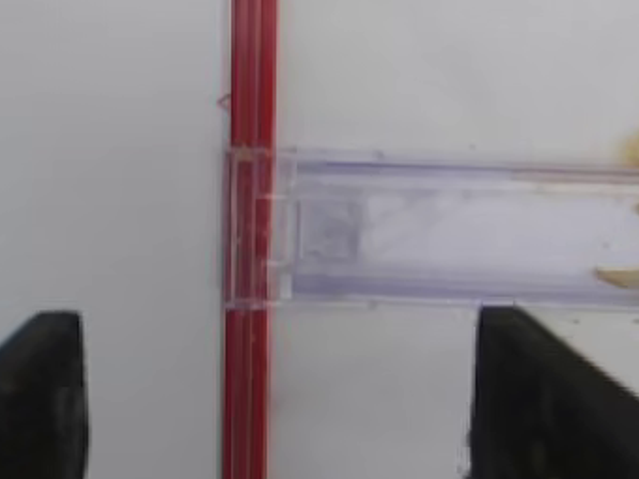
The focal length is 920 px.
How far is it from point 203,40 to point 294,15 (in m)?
0.02

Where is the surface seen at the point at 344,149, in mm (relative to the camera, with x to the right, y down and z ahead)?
(6, -21, 216)

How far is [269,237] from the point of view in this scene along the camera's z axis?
0.730 feet

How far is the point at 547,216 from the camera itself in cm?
22.1

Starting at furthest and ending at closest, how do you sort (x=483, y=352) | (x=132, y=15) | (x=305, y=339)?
(x=305, y=339) → (x=132, y=15) → (x=483, y=352)

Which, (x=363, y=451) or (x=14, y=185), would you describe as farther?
(x=363, y=451)

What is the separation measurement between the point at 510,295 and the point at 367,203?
0.136 feet

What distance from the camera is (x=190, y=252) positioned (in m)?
0.22

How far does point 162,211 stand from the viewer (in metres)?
0.22

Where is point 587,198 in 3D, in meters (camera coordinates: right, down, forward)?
(0.063, -0.010, 0.220)

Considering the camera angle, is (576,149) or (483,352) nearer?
(483,352)

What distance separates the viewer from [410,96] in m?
0.21

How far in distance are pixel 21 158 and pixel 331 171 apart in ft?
0.24

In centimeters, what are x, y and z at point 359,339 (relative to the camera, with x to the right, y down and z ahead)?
(1.0, 2.4, 23.0)

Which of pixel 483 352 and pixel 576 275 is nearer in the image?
pixel 483 352

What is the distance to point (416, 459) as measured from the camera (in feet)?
0.79

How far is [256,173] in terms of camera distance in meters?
0.22

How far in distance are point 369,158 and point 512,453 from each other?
0.12m

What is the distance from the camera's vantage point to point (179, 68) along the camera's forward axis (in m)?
0.21

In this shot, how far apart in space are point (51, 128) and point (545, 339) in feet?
0.47

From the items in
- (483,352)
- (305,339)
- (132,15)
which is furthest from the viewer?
(305,339)

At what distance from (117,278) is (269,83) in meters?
0.06

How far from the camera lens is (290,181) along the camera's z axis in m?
0.22
